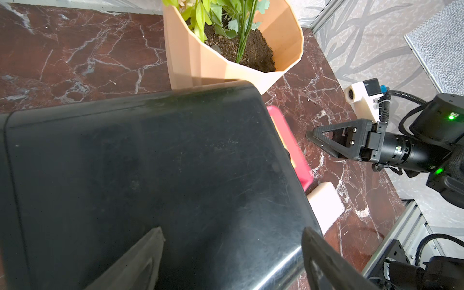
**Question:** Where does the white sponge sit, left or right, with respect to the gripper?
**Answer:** Right.

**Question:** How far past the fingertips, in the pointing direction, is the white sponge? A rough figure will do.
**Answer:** 9 inches.

